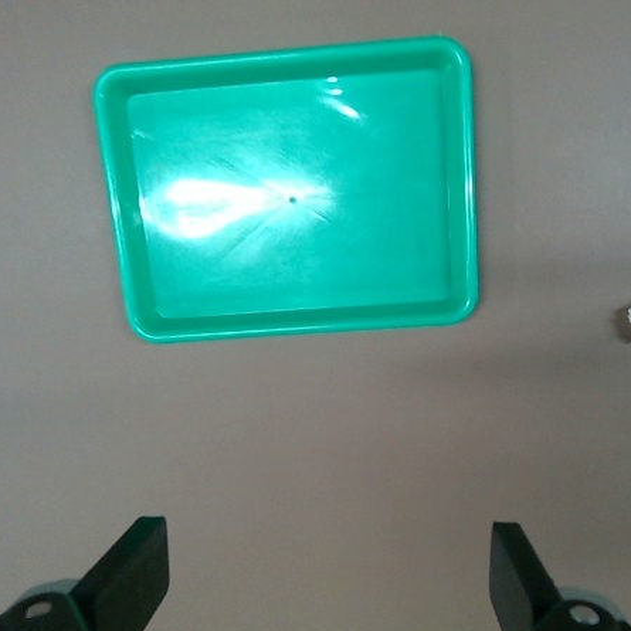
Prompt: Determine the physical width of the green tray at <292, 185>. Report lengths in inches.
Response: 13 inches

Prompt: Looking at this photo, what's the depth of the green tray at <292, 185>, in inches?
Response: 21 inches

